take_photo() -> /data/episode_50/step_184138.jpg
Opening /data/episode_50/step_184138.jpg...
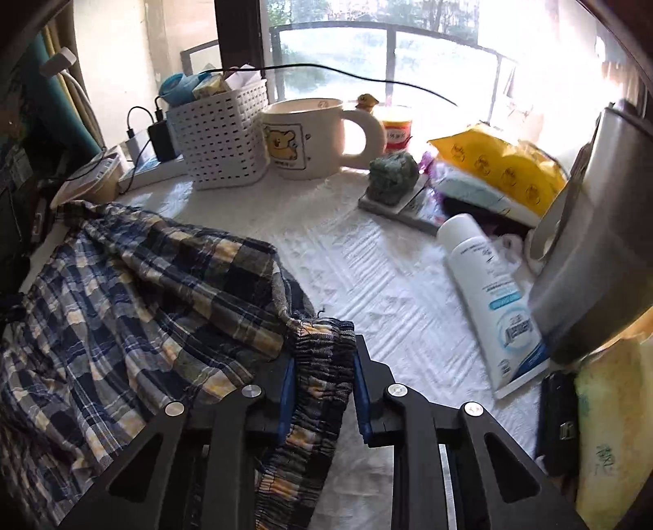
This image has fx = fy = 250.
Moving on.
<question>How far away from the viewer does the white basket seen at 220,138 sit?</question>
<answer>0.218 m</answer>
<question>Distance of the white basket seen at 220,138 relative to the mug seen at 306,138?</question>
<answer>0.092 m</answer>
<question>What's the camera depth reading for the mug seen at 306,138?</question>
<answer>0.223 m</answer>
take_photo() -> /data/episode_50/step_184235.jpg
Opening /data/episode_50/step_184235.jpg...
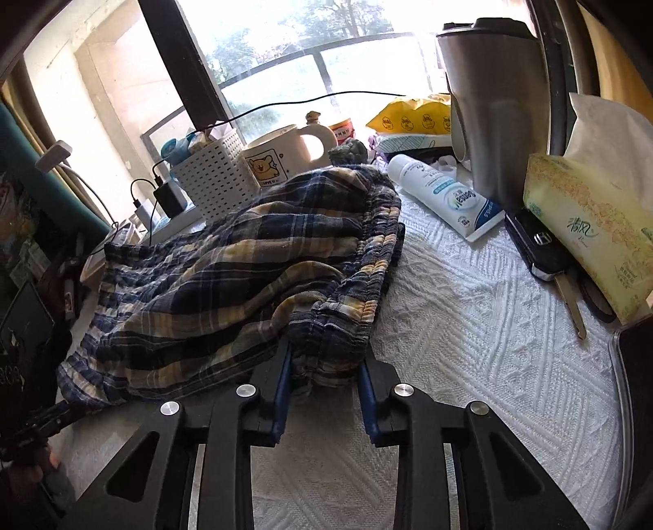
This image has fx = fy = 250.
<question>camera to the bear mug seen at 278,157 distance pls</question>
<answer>0.312 m</answer>
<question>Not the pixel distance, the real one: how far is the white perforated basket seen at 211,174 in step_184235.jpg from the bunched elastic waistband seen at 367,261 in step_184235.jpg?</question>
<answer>0.292 m</answer>
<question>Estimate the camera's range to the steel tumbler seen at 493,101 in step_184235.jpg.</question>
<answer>0.110 m</answer>
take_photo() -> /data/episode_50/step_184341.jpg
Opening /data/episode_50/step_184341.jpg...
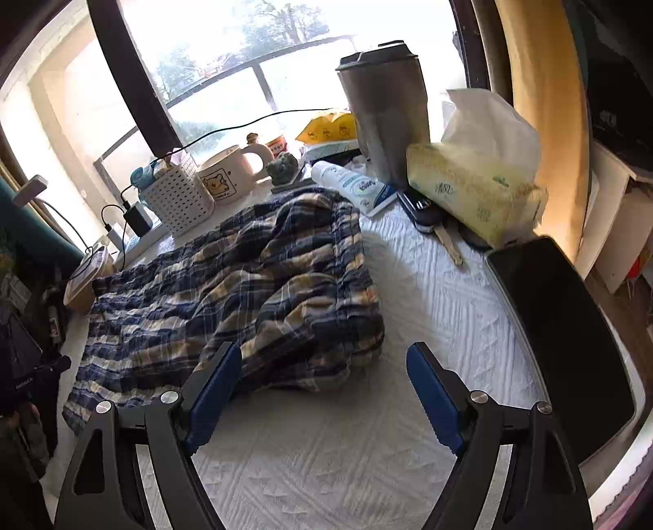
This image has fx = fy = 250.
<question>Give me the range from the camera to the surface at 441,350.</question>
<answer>0.147 m</answer>
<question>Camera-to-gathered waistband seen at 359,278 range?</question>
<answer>0.152 m</answer>
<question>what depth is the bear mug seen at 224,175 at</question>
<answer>0.371 m</answer>
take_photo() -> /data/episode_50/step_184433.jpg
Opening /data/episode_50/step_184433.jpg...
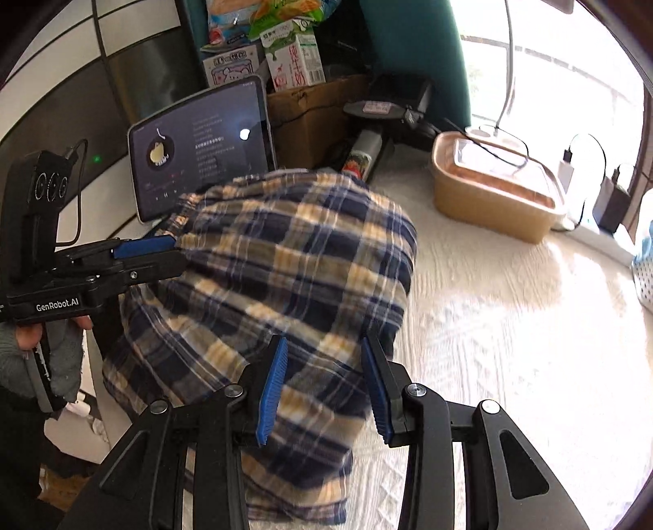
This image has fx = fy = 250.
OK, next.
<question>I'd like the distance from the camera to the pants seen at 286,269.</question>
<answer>0.155 m</answer>
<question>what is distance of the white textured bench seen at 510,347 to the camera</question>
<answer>0.156 m</answer>
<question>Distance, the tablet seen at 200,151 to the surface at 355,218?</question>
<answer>0.265 m</answer>
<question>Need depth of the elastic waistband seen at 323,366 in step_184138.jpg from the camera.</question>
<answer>0.105 m</answer>
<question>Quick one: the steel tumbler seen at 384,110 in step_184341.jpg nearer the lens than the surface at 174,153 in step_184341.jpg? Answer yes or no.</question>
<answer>yes</answer>
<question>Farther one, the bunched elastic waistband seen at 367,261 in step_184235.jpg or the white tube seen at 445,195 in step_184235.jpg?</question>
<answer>the white tube</answer>
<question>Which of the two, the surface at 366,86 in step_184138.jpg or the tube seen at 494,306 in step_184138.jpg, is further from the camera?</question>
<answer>the surface at 366,86 in step_184138.jpg</answer>
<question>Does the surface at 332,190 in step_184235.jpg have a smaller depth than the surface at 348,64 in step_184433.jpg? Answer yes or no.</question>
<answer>yes</answer>
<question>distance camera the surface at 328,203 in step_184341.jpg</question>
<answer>0.206 m</answer>
